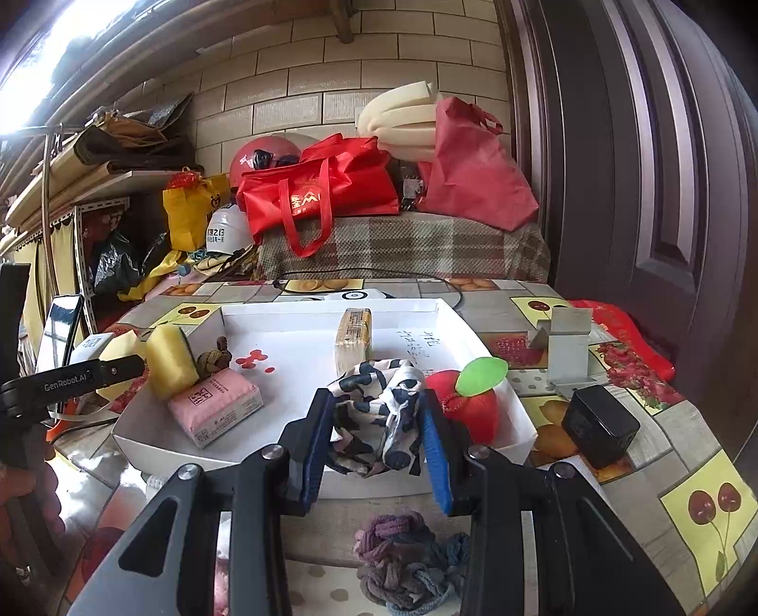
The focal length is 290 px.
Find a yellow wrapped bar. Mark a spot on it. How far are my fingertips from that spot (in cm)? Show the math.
Where the fingertips would meet: pixel (378, 401), depth ≈ 12.9 cm
Yellow wrapped bar: pixel (353, 339), depth ≈ 24.4 cm
Forward = object depth - fingertip depth = 24.4 - 12.9 = 11.5 cm
Right of the fingertips ≈ -2.0 cm
Down from the fingertips ≈ -2.1 cm
Distance = √(forward² + right² + down²) = √(11.5² + (-2.0)² + (-2.1)²) = 11.9 cm
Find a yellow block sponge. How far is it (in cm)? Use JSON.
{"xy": [168, 359], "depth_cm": 19.6}
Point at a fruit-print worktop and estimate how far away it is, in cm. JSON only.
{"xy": [535, 303], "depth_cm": 44.9}
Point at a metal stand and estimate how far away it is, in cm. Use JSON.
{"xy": [566, 350], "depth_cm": 26.4}
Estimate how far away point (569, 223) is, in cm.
57.5
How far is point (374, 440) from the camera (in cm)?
11.2
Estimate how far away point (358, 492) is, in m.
0.154
